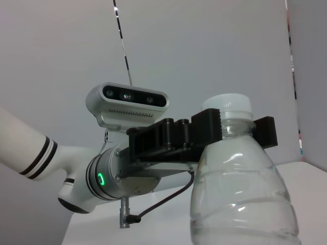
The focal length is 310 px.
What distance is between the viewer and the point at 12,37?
2.280 ft

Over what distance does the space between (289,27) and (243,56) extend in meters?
0.130

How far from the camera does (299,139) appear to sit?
0.814 meters

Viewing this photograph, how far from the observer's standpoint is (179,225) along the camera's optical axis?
0.607 m

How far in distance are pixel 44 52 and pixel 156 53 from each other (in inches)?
10.02

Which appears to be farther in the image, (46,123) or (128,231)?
(46,123)

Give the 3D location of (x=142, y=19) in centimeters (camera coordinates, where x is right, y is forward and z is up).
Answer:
(-5.7, 71.8, 24.0)

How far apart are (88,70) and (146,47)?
145 mm

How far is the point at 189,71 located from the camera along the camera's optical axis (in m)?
0.751

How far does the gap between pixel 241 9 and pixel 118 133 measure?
533mm

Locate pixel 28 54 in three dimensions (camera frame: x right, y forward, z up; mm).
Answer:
(-312, 706, 156)

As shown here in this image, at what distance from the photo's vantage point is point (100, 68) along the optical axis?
730 mm

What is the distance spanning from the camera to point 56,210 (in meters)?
0.768

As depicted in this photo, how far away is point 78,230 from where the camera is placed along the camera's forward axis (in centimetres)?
65.9

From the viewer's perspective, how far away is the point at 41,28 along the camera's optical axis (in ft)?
2.295

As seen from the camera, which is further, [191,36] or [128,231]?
[191,36]

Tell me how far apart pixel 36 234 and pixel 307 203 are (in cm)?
63.0

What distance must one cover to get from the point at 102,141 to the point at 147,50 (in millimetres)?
246

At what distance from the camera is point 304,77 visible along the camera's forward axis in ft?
2.413

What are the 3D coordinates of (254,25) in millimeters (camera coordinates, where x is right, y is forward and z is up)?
(210, 746, 235)
